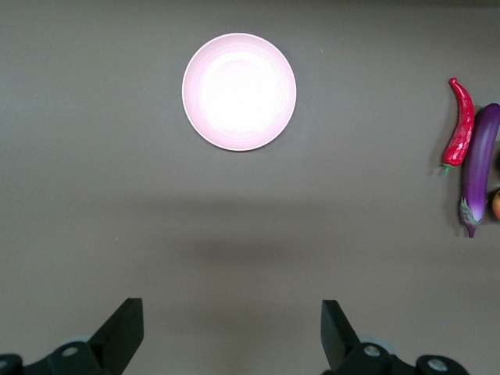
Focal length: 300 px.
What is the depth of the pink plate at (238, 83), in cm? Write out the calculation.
Physical span ≈ 19.8 cm
Opposite edges: (239, 33), (239, 150)
Apparent span = 150 - 33 = 117 px
Depth = focal length · physical span / apparent span = 300 · 19.8 / 117 = 50.8 cm
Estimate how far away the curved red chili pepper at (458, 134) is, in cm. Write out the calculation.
Physical span ≈ 14.3 cm
Opposite edges: (456, 166), (462, 87)
Apparent span = √((462 - 456)² + (166 - 87)²) = 79 px
Depth = focal length · physical span / apparent span = 300 · 14.3 / 79 = 54.3 cm
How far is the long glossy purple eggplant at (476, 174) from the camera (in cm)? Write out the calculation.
Physical span ≈ 23.5 cm
Opposite edges: (467, 230), (489, 105)
Apparent span = √((489 - 467)² + (230 - 105)²) = 127 px
Depth = focal length · physical span / apparent span = 300 · 23.5 / 127 = 55.5 cm
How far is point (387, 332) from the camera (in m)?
0.62
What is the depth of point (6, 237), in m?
0.57
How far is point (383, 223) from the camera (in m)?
0.59
